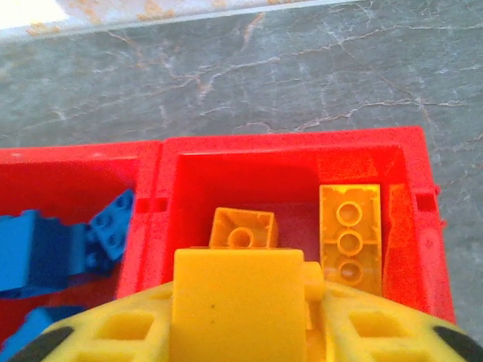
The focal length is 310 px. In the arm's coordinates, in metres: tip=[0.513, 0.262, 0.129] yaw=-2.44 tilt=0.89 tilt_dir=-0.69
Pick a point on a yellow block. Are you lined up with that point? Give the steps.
Yellow block: at (237, 299)
Where the gripper would land, going straight down: (251, 293)
Gap right in the image: about 0.002 m
Gap up in the image: about -0.003 m
Image right, in the arm's axes = (cos(yaw), sin(yaw)) = (cos(-2.44), sin(-2.44)) = (-0.764, -0.645)
Image up, in the arm's axes = (-sin(yaw), cos(yaw)) = (0.645, -0.764)
Move = gap right * image right + gap up * image up = 0.002 * (-0.764, -0.645) + (-0.003) * (0.645, -0.764) = (-0.003, 0.001) m
New position = tip + move = (0.513, 0.262) + (-0.003, 0.001) = (0.510, 0.263) m
Length of the move = sqrt((-0.003)^2 + 0.001^2) = 0.003 m
Lined up (within 0.02 m)? 0.003 < 0.02, so yes
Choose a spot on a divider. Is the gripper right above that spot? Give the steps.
Divider: at (145, 218)
Where the gripper would land, going straight down: (251, 293)
Gap right in the image: about -0.055 m
Gap up in the image: about 0.034 m
Image right, in the arm's axes = (cos(yaw), sin(yaw)) = (cos(-2.44), sin(-2.44)) = (-0.764, -0.645)
Image up, in the arm's axes = (-sin(yaw), cos(yaw)) = (0.645, -0.764)
Move = gap right * image right + gap up * image up = -0.055 * (-0.764, -0.645) + 0.034 * (0.645, -0.764) = (0.064, 0.009) m
New position = tip + move = (0.513, 0.262) + (0.064, 0.009) = (0.577, 0.271) m
Length of the move = sqrt(0.064^2 + 0.009^2) = 0.065 m
Lined up (within 0.02 m)? 0.065 >= 0.02, so no
